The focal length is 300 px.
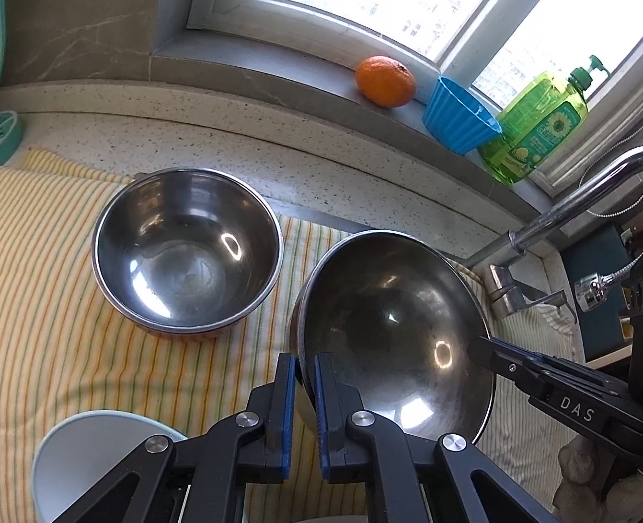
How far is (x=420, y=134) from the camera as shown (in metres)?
0.341

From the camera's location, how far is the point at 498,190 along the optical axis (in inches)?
16.05

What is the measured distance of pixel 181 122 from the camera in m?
0.304

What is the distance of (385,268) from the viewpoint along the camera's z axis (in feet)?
0.618

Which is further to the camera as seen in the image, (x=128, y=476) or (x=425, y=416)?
(x=425, y=416)

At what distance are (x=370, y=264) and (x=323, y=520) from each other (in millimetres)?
165

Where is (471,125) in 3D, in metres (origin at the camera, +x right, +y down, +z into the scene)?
(0.187, -0.171, 0.306)

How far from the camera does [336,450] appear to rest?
65mm

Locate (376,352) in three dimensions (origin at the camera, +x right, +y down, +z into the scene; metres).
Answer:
(0.034, 0.055, 0.172)

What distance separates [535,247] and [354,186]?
43.2cm

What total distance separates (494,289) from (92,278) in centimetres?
38.6

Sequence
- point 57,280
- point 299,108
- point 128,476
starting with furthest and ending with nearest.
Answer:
point 299,108 → point 57,280 → point 128,476

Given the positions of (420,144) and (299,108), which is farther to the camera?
(420,144)

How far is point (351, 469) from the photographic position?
6.0 centimetres

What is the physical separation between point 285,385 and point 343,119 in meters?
0.320

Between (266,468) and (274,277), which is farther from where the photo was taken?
(274,277)

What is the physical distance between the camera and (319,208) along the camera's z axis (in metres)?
0.321

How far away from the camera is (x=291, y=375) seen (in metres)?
0.100

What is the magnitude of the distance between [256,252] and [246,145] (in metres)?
0.204

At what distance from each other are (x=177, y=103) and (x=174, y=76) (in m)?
0.036

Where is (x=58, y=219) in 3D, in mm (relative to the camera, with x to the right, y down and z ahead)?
(-212, -40, 167)

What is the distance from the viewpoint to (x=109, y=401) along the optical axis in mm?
130

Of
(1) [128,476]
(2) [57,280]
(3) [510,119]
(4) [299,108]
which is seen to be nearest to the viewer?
(1) [128,476]
